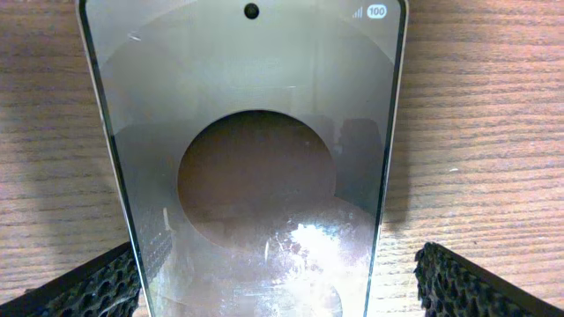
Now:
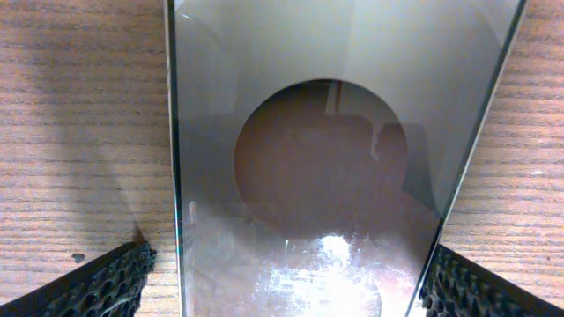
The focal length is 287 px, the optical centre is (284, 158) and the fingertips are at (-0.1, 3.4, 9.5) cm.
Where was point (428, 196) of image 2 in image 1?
[361, 200]
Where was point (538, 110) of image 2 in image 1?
[446, 116]
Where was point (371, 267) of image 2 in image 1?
[324, 268]
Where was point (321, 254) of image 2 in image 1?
[275, 264]
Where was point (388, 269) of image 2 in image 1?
[339, 269]
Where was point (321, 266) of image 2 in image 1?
[278, 274]
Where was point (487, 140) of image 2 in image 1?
[408, 145]
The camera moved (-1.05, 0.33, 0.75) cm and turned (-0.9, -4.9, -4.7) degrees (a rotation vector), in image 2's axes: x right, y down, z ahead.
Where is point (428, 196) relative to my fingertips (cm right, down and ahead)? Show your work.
In image 1: (361, 200)
Lens distortion: small
Corrected for the turn = (361, 200) rotated by (0.9, 4.9, 4.7) degrees = (384, 204)
Disparity in x = 384 − 428 = -44 px
Pixels from centre = 384 − 284 = 100 px
Depth = (focal length × move right − pixels from centre × move ahead) ÷ disparity = (287 × (-1.05) − 100 × 0.75) ÷ (-44) = (-301.35 − 75) ÷ (-44) = -376.35 ÷ (-44) = 8.6 cm
Right of the camera = (x − centre x) × depth ÷ focal length = (428 − 284) × 8.6 ÷ 287 = 4.3 cm
Down from the camera = (y − centre y) × depth ÷ focal length = (196 − 158) × 8.6 ÷ 287 = 1.1 cm
From the fingertips = (right, down, depth) − fingertips = (4.3, 1.1, 8.6) − (-0.1, 3.4, 9.5) = (4.4, -2.3, -0.9) cm
Would closing now pinch that exact spot? no
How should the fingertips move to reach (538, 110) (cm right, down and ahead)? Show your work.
In image 1: (446, 116)
Lens distortion: small
Corrected for the turn = (446, 116) rotated by (0.9, 4.9, 4.7) degrees = (484, 124)
Disparity in x = 484 − 538 = -54 px
Pixels from centre = 484 − 284 = 200 px
Depth = (focal length × move right − pixels from centre × move ahead) ÷ disparity = (287 × (-1.05) − 200 × 0.75) ÷ (-54) = (-301.35 − 150) ÷ (-54) = -451.35 ÷ (-54) = 8.4 cm
Right of the camera = (x − centre x) × depth ÷ focal length = (538 − 284) × 8.4 ÷ 287 = 7.4 cm
Down from the camera = (y − centre y) × depth ÷ focal length = (110 − 158) × 8.4 ÷ 287 = -1.4 cm
From the fingertips = (right, down, depth) − fingertips = (7.4, -1.4, 8.4) − (-0.1, 3.4, 9.5) = (7.5, -4.8, -1.1) cm
Would closing now pinch that exact spot? no
